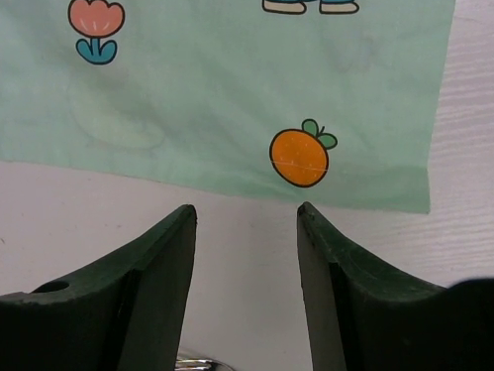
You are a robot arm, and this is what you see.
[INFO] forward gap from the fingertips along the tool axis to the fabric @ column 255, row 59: 11 cm
